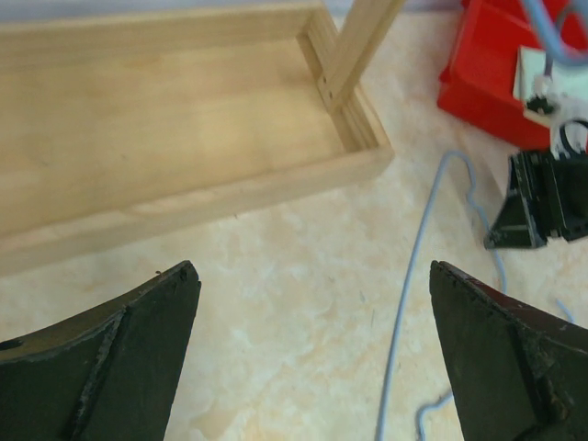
Depth-wise, of point (250, 344) and point (517, 406), the nearer is point (517, 406).
The camera is separated from point (147, 121) by forty-five centimetres.
Seen from the camera, point (220, 249) lies at a depth of forty-two centimetres.
Looking through the camera, point (399, 365) is about forty-one centimetres away.
Taking depth into account, point (250, 344) and point (517, 406) are thirty-three centimetres apart.
Seen from the camera, point (83, 93) lies at a depth of forty-four centimetres.
A straight line from point (147, 121) to point (399, 365) would be thirty-eight centimetres long.
